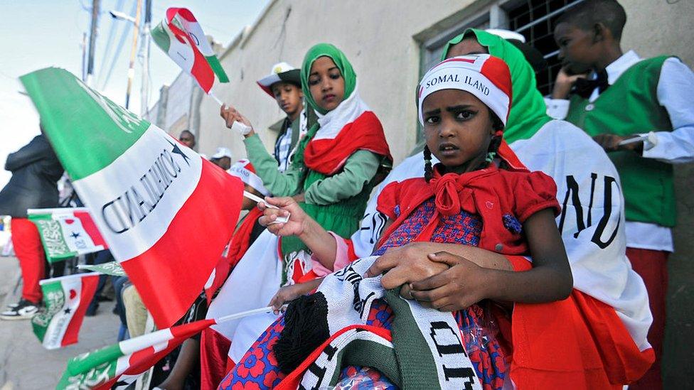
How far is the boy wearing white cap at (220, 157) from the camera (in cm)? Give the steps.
Opposite edges: (212, 155), (230, 167)
Real size ≈ 30.4 cm
Size in the image = √((230 − 212)² + (167 − 155)²) = 22 px
Focal length ≈ 420 px
Distance = focal length × real size ÷ size in the image = 420 × 30.4 ÷ 22 = 580.4 cm
